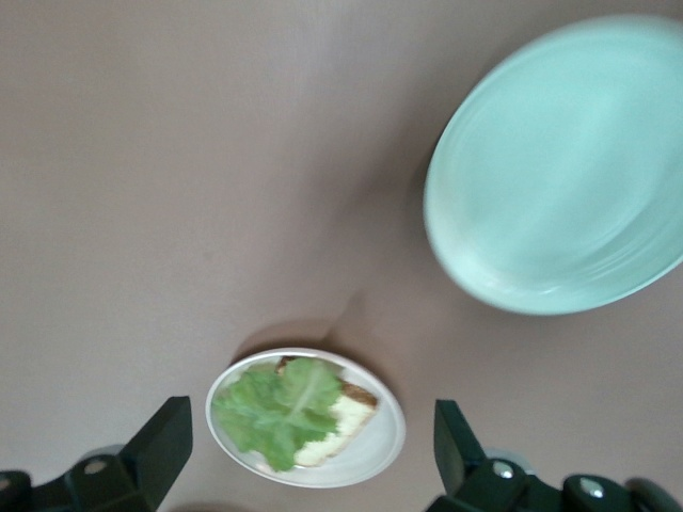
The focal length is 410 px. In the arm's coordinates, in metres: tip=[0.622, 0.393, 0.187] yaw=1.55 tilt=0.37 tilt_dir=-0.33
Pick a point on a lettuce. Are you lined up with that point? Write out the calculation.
Lettuce: pixel (271, 413)
Spot straight below the gripper: (355, 225)
Offset right in the picture ≈ -0.083 m
Offset up in the picture ≈ -0.201 m
Picture right, in the arm's axes = (cos(yaw), sin(yaw)) = (cos(1.55), sin(1.55)) = (0.021, 1.000)
Picture up, in the arm's axes = (-sin(yaw), cos(yaw)) = (-1.000, 0.021)
Move = offset right × picture right + offset up × picture up = -0.083 × (0.021, 1.000) + (-0.201) × (-1.000, 0.021) = (0.199, -0.087) m
Goal = tip + move = (0.622, 0.393) + (0.199, -0.087) = (0.821, 0.306) m
Distance to move = √(0.199² + (-0.087)²) = 0.217 m
Lined up (within 0.02 m)? 0.217 ≥ 0.02, so no
